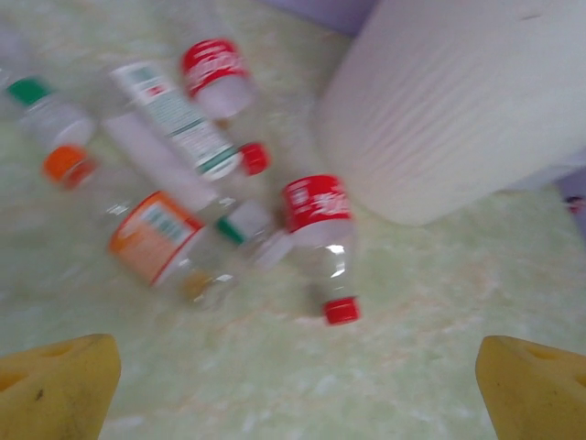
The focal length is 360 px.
Suppose the picture is reflected across a vertical line. Would the orange-labelled bottle at (156,236) then sit to the left or right of the red-labelled bottle at (319,240)?
Answer: right
If a detector's box slid from the orange-labelled bottle at (156,236) onto the red-labelled bottle at (319,240) by mistake, did it slide right or left?
Answer: right
